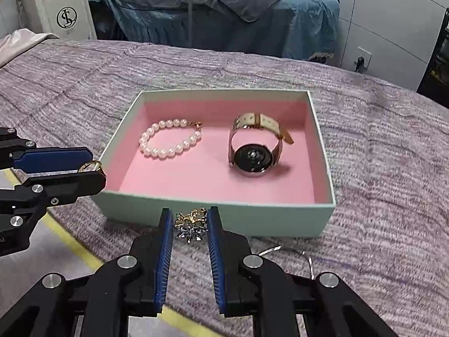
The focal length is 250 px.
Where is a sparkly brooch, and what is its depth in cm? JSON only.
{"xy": [190, 226], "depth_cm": 12.4}
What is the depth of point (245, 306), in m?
0.066
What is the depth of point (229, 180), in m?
0.242
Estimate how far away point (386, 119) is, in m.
0.256
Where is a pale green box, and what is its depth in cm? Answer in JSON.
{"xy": [298, 220], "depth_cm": 16.4}
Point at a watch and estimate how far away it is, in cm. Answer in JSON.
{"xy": [251, 158], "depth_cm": 24.6}
